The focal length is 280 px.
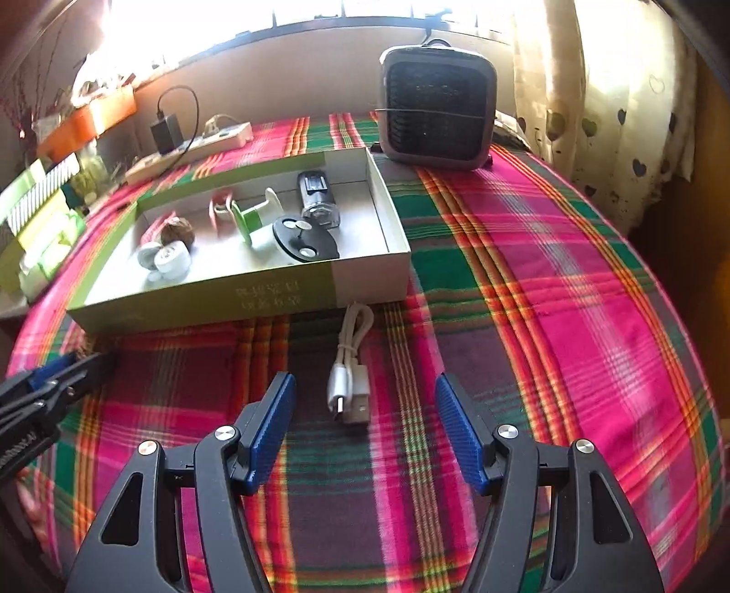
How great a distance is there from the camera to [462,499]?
9.0 cm

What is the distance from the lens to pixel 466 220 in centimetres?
20.2

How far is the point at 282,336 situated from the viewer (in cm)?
14.4

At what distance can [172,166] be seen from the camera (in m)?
0.350

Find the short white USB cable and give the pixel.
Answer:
(349, 365)

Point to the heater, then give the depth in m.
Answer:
(437, 105), 0.205 m

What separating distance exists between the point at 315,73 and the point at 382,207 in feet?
1.582

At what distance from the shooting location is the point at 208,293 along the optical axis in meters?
0.127

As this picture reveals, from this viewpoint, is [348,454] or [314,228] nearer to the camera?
[348,454]

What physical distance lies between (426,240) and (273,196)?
110 mm

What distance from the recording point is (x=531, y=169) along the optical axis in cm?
28.2

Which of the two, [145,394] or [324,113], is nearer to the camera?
[145,394]

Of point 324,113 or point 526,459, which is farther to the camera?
point 324,113

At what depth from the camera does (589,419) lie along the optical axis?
0.102 metres

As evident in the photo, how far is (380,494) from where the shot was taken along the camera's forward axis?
0.312ft

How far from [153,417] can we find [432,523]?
0.483ft

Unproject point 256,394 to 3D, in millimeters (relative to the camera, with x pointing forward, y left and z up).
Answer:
(124, 51, -43)

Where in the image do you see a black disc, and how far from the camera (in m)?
(304,237), 0.163 m

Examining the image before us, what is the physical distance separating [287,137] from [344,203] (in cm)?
25.0

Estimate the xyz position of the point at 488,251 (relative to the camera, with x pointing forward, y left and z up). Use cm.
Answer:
(17.9, -8.7, 3.8)
